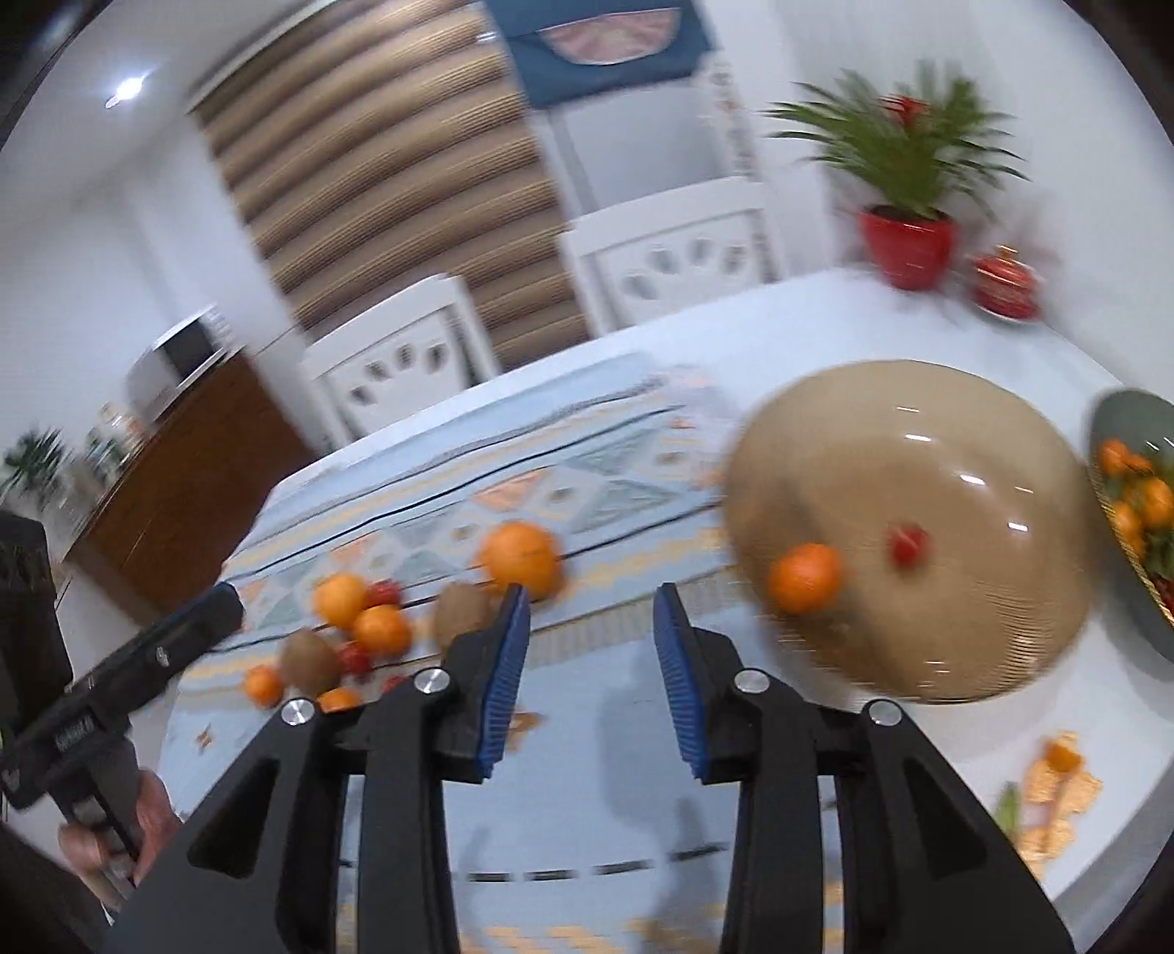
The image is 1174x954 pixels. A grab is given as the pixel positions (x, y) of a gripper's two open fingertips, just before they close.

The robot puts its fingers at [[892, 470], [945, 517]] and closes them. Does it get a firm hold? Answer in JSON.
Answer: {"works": false, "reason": "misses"}

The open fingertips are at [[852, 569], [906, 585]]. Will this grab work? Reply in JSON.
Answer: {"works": false, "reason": "misses"}

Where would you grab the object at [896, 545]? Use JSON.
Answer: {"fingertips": [[890, 527], [925, 566]]}

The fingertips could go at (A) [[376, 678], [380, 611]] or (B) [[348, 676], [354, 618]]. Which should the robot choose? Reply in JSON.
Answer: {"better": "A", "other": "slips"}

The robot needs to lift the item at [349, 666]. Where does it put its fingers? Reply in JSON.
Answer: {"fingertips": [[346, 682], [412, 609]]}

